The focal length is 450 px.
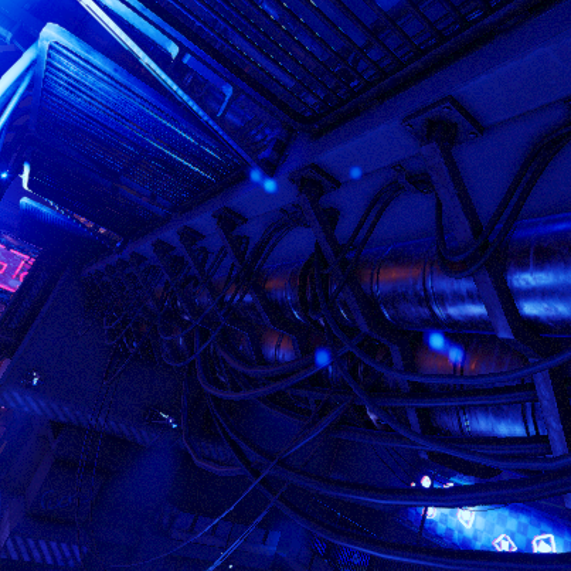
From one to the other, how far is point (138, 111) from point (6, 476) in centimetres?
3836

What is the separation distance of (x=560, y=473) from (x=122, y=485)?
20849 millimetres

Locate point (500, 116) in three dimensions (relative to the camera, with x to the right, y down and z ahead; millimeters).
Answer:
(1289, -1008, 2499)

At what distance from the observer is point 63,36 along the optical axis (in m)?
4.11

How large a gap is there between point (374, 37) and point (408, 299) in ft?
6.80

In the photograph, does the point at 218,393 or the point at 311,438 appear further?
the point at 218,393

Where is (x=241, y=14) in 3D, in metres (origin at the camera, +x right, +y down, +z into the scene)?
(-0.29, -1.86, 3.03)

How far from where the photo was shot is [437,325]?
12.3 ft

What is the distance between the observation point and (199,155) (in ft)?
17.3

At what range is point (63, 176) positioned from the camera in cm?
810

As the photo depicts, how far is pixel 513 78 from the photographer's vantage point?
222cm

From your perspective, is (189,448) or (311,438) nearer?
(311,438)

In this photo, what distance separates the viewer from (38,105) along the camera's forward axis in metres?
5.62

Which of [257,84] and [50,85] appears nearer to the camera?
[257,84]

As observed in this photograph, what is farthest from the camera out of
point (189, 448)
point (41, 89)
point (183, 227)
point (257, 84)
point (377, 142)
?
point (189, 448)

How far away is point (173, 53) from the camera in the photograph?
4.15 metres

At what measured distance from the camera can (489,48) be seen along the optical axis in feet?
7.61

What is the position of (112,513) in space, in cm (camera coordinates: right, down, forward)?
(-682, 916, 2023)

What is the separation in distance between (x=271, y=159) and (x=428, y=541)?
2528cm

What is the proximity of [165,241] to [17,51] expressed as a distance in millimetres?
4085

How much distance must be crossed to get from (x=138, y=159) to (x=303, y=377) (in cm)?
355

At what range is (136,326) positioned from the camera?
14.9 m

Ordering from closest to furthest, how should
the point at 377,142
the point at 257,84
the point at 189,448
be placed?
the point at 377,142
the point at 257,84
the point at 189,448
